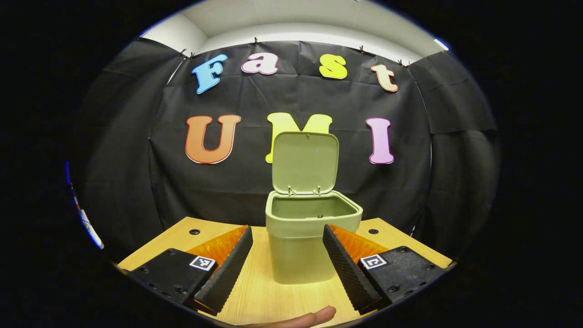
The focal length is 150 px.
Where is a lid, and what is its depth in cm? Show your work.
Position in the image: (304, 166)
Endpoints: (272, 161), (337, 165)
Span in the image = √((337 − 272)² + (165 − 161)²) = 65 px
Real span ≈ 18.1 cm
Distance from the camera = focal length × real span ÷ span in the image = 150 × 18.1 ÷ 65 = 41.8 cm
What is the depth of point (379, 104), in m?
0.663
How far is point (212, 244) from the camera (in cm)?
9.3
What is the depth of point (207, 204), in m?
0.642
